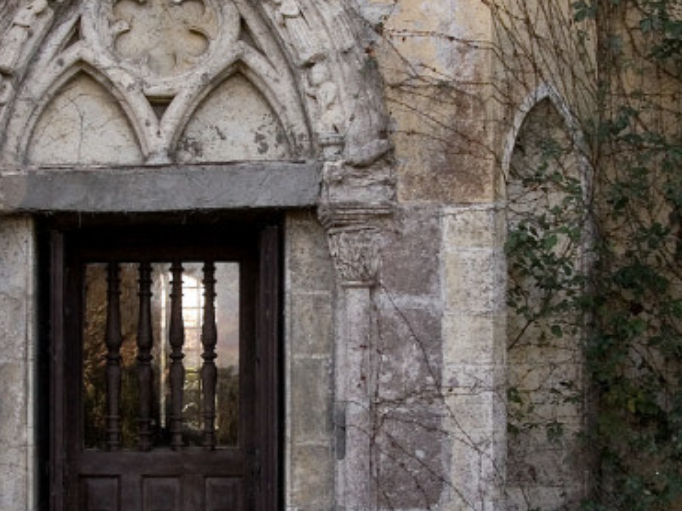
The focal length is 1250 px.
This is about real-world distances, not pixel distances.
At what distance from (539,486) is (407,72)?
6.49ft

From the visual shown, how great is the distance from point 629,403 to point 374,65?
186 cm

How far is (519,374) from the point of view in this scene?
224 inches

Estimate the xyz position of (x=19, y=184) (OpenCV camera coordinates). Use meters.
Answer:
(-1.38, -0.30, 5.30)

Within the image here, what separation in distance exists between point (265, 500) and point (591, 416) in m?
1.53

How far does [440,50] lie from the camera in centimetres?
525

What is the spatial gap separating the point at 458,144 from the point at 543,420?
1374mm

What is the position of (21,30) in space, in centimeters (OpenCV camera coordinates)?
(-136, -96, 527)

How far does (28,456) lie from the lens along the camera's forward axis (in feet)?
17.4

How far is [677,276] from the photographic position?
18.8 ft

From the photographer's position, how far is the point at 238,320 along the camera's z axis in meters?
5.72

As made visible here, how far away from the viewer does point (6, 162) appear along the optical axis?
209 inches

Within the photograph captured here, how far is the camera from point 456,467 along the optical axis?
5.14 metres

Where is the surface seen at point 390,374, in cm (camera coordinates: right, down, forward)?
(20, 49, 517)

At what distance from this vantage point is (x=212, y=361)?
5.71 m

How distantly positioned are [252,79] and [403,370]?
142 centimetres

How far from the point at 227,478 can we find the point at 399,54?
205 centimetres

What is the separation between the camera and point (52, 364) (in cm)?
544
